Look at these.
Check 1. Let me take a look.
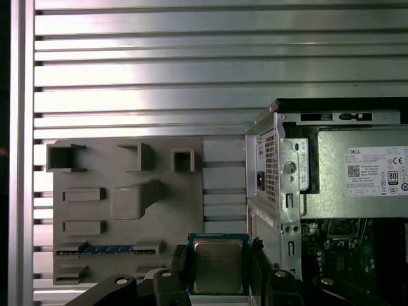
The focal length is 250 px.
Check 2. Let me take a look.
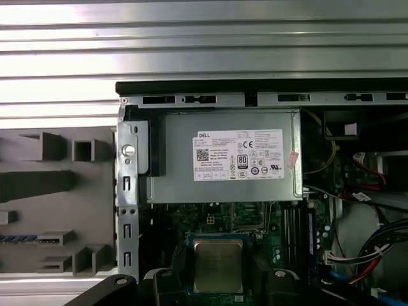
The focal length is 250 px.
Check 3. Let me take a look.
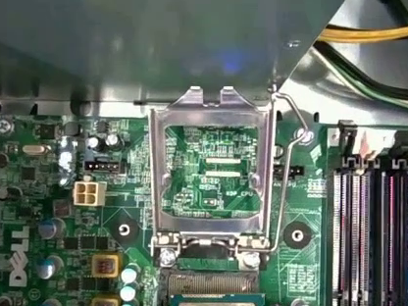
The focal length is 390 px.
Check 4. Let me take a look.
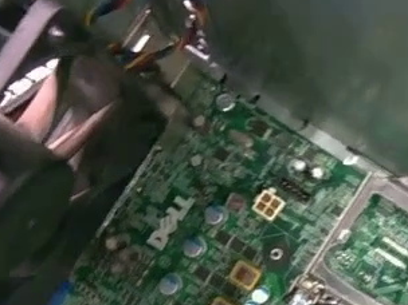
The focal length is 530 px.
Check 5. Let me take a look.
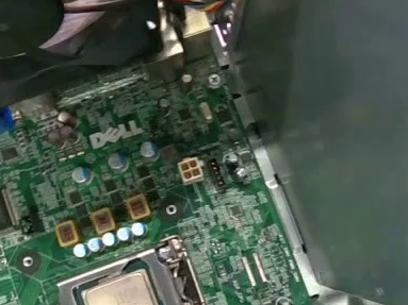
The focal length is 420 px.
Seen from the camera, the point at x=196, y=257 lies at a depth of 20.5 centimeters.
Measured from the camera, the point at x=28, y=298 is 19.7 centimeters away.
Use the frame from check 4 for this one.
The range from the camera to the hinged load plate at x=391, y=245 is 21.9 centimeters.
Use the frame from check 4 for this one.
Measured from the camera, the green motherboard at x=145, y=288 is 23.0 centimeters away.
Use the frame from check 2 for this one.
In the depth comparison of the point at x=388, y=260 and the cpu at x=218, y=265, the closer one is the cpu at x=218, y=265.
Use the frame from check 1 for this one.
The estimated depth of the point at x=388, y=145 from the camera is 21.7 centimeters.
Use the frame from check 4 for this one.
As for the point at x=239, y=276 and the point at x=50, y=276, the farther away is the point at x=239, y=276.
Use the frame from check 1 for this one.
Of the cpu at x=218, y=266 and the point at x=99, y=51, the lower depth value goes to the cpu at x=218, y=266.
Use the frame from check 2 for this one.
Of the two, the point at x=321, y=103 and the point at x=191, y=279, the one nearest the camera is the point at x=191, y=279.
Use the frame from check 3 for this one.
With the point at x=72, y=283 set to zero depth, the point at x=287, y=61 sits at -4.4 centimeters.
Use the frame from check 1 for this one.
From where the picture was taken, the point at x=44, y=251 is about 37.3 centimeters away.
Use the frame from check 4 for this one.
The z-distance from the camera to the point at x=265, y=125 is 23.5 centimeters.
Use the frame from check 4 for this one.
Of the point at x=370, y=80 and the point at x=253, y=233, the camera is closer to the point at x=370, y=80.
